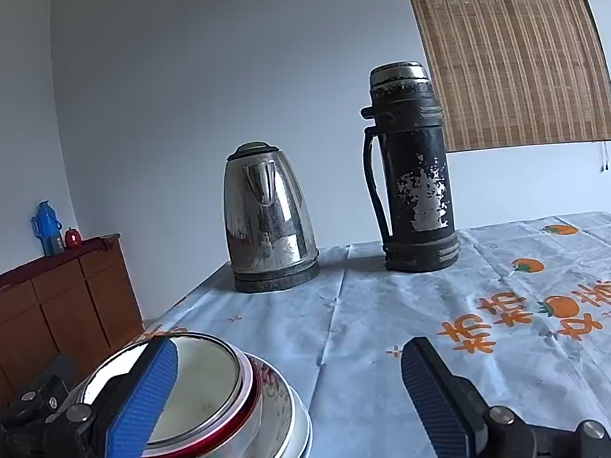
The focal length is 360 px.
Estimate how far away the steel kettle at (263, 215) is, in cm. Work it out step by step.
Physical span: about 14.5 cm
Opposite edges: (225, 223), (306, 208)
Apparent span = sqrt((306 - 225)^2 + (223 - 208)^2) = 82 px
Depth = focal length * physical span / apparent span = 360 * 14.5 / 82 = 63.7 cm
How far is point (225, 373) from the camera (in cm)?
20.9
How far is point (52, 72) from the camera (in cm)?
215.7
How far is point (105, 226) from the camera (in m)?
2.356
